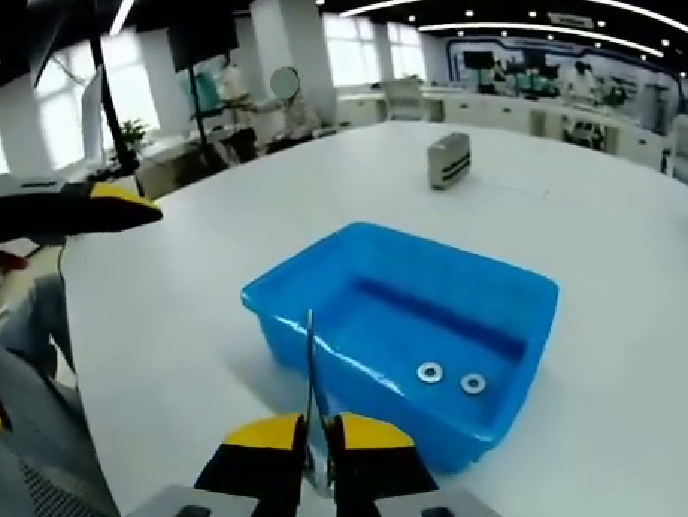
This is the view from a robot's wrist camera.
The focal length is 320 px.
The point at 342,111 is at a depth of 328.8 centimeters.
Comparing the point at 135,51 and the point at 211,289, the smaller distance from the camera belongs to the point at 211,289.
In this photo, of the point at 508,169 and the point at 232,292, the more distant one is the point at 508,169.
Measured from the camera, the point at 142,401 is 17.3 centimeters away.
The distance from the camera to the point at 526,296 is 17.4 centimeters.
